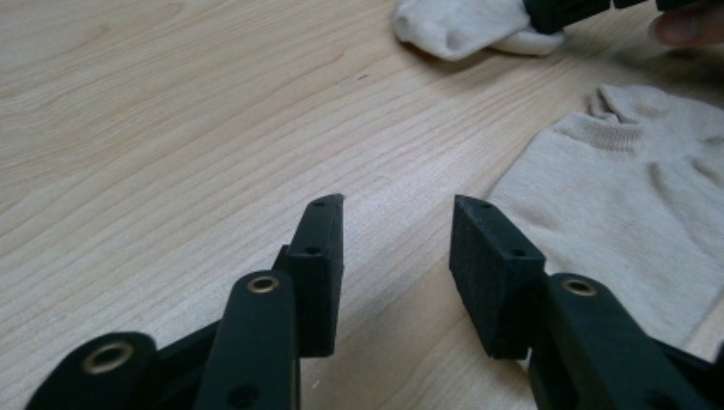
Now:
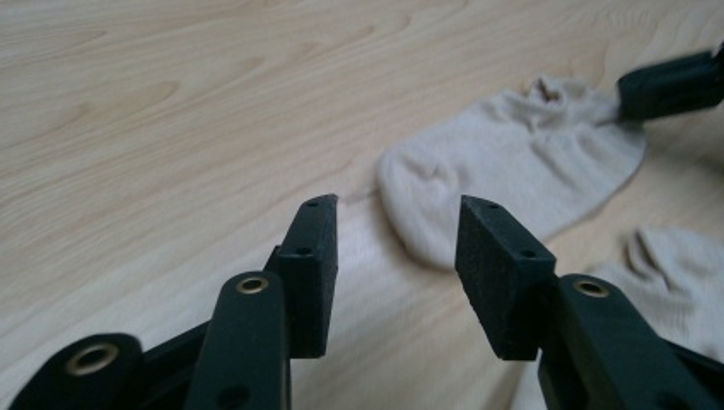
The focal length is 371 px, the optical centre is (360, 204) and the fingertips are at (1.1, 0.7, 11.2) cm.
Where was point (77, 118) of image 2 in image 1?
[100, 35]
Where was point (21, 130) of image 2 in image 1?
[55, 46]
